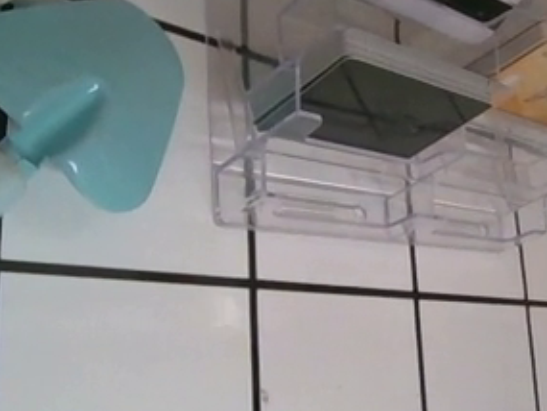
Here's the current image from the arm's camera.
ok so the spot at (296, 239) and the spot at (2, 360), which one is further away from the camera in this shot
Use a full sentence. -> Out of the spot at (296, 239) and the spot at (2, 360), the one further from the camera is the spot at (296, 239).
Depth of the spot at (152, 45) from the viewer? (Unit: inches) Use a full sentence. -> Looking through the camera, the spot at (152, 45) is about 11.4 inches away.
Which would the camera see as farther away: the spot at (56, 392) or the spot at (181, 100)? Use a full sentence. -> Between the spot at (56, 392) and the spot at (181, 100), the greater distance from the camera belongs to the spot at (181, 100).
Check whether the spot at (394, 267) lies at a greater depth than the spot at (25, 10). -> yes
